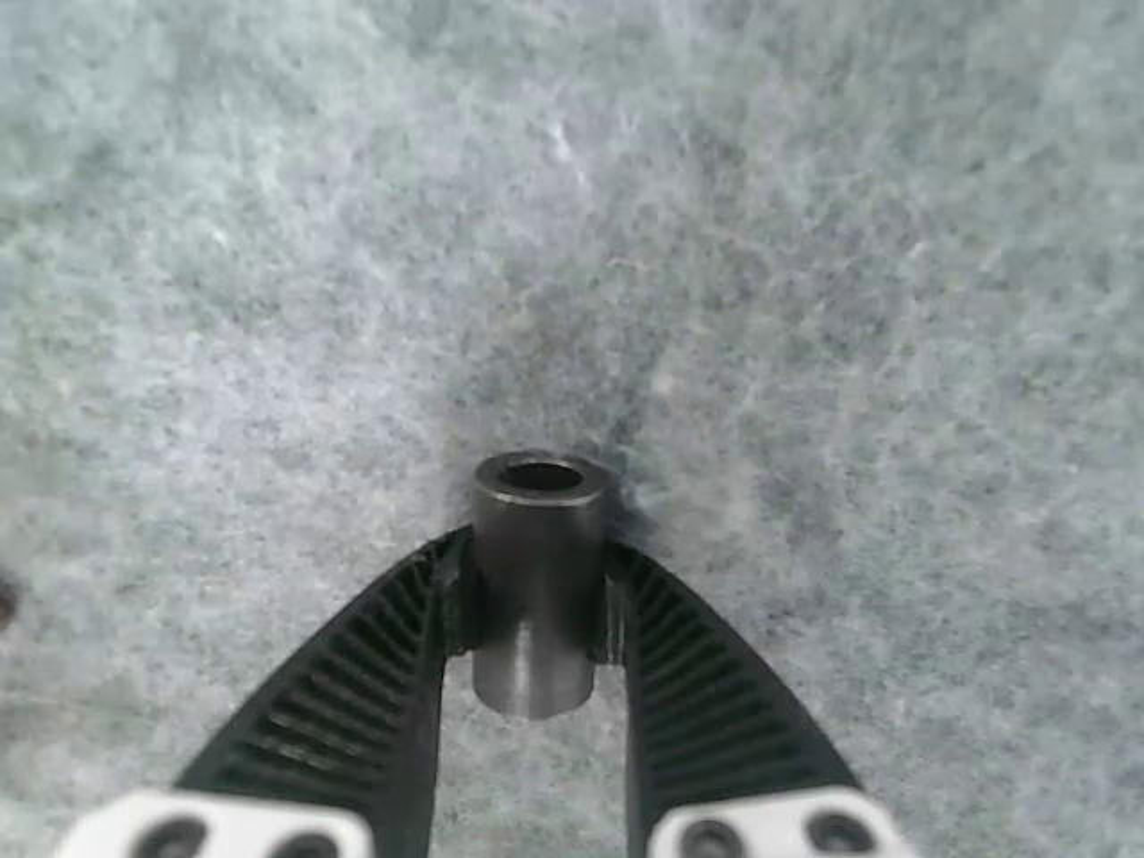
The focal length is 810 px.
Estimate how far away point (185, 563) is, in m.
0.130
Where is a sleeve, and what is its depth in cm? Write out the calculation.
Pixel: (533, 617)
Edge pixels: (545, 451), (545, 719)
Size in the image = 719 - 451 = 268 px
Real size ~ 3.8 cm
Depth = focal length * real size / size in the image = 810 * 3.8 / 268 = 11.5 cm
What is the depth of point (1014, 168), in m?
0.106
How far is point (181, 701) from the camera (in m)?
0.138
